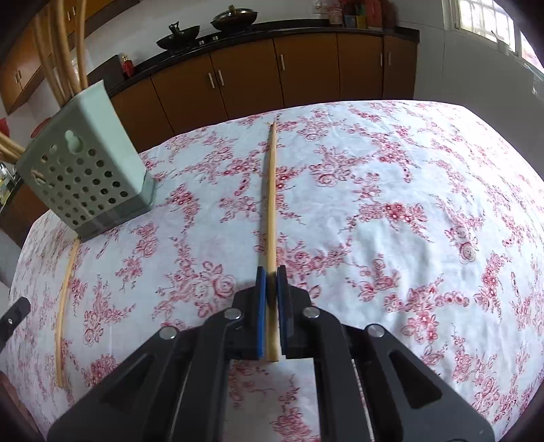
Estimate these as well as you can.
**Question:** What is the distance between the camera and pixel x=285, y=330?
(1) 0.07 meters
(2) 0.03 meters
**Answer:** 1

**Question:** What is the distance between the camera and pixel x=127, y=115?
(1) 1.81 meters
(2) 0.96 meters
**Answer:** 2

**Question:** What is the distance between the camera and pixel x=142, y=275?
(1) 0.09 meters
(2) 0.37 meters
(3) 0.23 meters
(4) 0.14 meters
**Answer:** 4

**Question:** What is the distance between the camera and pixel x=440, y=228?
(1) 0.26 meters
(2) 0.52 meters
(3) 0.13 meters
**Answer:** 3

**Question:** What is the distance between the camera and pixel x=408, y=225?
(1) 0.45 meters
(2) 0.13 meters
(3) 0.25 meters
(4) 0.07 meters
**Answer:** 2

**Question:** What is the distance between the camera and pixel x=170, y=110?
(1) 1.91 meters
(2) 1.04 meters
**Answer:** 2

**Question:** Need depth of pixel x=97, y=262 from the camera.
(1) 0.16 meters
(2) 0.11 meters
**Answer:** 1

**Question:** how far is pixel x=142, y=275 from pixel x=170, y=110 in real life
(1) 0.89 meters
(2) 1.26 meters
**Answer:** 2

